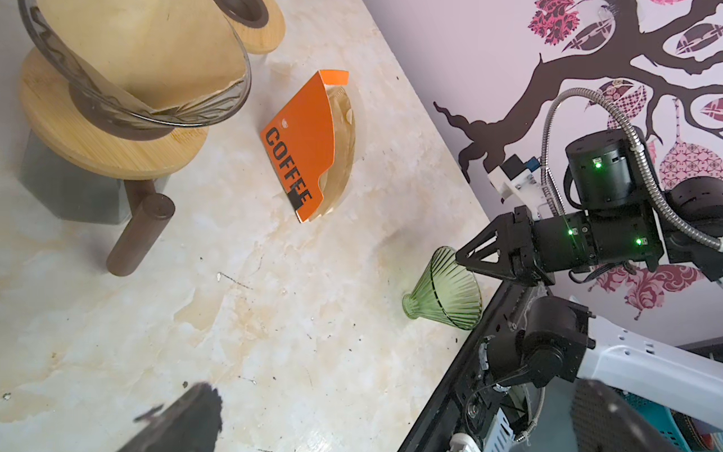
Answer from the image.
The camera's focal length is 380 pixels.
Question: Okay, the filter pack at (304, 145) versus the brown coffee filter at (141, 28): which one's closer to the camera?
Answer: It's the brown coffee filter.

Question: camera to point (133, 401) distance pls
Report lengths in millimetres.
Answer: I'd say 291 millimetres.

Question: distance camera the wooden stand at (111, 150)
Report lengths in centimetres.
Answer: Around 23.4 centimetres.

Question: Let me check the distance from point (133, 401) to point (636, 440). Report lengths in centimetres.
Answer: 31.3 centimetres

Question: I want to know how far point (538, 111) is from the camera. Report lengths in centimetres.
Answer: Somewhere near 68.5 centimetres.

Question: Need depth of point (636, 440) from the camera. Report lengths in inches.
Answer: Roughly 2.8 inches from the viewpoint.

